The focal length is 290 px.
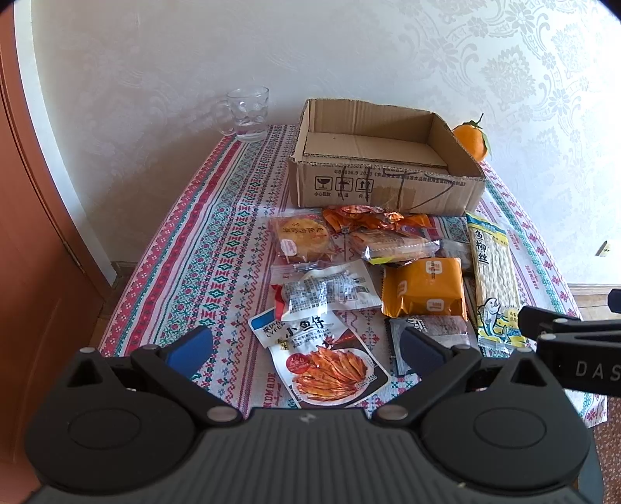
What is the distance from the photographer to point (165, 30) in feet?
1.294

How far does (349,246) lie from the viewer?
0.324 m

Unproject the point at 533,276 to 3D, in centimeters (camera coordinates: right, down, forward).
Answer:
(29.6, 2.2, 29.5)

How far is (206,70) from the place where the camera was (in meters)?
0.473

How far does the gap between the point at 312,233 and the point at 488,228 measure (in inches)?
8.91

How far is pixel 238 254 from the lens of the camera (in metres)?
0.316

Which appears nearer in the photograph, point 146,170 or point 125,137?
point 125,137

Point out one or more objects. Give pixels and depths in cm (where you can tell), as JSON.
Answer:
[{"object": "dried-fish pouch", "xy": [321, 360], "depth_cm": 22.3}, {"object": "empty open cardboard box", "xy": [384, 182], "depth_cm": 32.5}, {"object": "glass mug", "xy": [248, 114]}, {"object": "white packet", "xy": [326, 291], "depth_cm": 26.2}, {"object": "round cake packet", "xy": [303, 236], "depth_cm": 30.3}, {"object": "orange packet", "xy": [425, 287], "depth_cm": 24.7}]

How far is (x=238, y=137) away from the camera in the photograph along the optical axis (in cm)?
51.6

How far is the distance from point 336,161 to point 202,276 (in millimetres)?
269

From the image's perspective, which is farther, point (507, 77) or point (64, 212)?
point (64, 212)

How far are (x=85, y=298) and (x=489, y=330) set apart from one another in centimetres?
104.8

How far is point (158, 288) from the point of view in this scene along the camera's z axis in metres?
0.281

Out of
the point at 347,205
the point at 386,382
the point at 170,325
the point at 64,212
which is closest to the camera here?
the point at 386,382

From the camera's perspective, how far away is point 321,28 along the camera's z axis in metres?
0.411

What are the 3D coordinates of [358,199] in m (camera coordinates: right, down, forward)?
(0.062, -0.075, 0.347)

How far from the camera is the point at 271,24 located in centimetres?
40.6

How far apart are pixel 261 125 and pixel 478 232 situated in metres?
0.418
